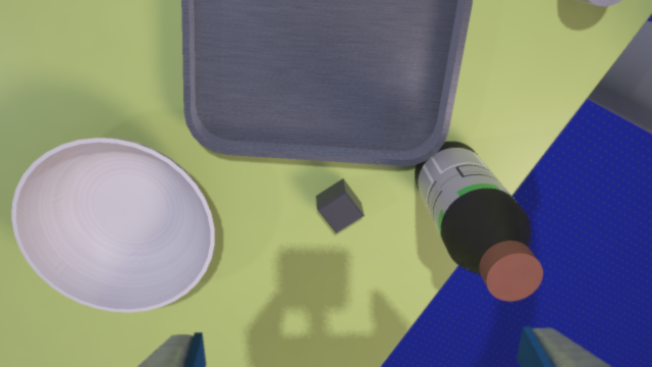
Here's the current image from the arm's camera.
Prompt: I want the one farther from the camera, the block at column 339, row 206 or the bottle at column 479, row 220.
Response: the block

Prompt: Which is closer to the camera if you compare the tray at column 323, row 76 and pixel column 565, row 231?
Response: the tray at column 323, row 76

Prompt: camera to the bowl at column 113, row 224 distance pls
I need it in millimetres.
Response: 419 millimetres

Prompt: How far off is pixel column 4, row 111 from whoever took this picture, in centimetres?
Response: 38.4 centimetres

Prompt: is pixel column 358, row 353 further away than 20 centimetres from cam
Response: yes

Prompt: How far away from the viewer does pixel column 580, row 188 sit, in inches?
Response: 47.2 inches

